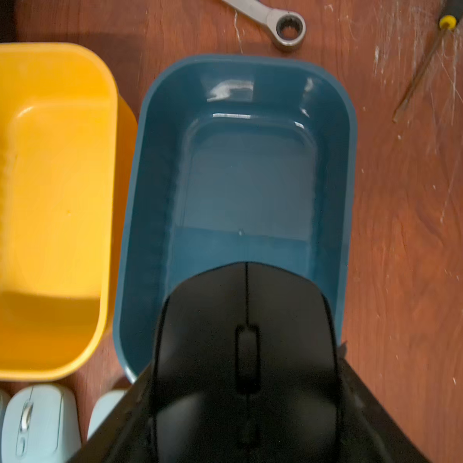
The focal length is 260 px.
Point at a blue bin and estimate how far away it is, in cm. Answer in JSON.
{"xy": [242, 190], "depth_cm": 25.2}
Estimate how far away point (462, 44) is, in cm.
25.4
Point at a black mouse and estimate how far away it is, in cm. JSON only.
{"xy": [212, 354], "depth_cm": 6.9}
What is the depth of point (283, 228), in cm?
24.9
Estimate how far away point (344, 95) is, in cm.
18.6
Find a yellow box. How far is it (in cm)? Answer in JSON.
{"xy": [29, 127], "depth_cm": 26.5}
